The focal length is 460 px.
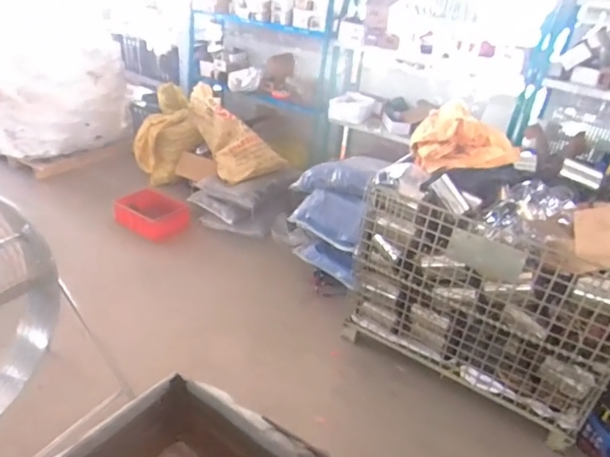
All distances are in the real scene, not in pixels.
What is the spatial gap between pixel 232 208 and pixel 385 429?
1.43 meters

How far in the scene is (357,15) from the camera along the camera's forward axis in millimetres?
2662

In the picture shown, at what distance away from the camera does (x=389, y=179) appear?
1703 millimetres

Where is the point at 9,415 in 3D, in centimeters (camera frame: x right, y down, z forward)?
(-100.9, 63.9, 158.1)

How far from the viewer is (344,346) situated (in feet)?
6.69

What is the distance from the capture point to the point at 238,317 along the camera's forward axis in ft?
6.61

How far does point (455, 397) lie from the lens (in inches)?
72.55

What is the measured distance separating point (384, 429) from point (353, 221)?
94.2 cm

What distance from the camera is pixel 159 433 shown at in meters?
0.90

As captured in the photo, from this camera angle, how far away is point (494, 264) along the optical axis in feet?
5.16

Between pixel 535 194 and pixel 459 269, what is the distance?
0.36 meters

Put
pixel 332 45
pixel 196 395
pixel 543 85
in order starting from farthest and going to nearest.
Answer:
1. pixel 332 45
2. pixel 543 85
3. pixel 196 395

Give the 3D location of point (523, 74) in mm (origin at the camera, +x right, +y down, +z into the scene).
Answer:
(1066, -753, 2258)

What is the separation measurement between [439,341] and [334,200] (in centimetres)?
84.4

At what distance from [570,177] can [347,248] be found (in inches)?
38.81

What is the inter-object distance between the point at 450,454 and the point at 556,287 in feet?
2.42

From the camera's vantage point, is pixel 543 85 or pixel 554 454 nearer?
pixel 554 454

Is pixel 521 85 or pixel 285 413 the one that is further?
pixel 521 85

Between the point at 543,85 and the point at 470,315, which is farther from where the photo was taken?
the point at 543,85

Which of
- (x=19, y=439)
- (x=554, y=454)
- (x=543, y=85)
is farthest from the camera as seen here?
(x=543, y=85)

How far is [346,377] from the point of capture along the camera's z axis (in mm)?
1940

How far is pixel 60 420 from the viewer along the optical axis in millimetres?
1594

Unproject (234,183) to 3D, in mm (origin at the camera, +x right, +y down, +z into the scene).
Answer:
(-425, -272, 2787)
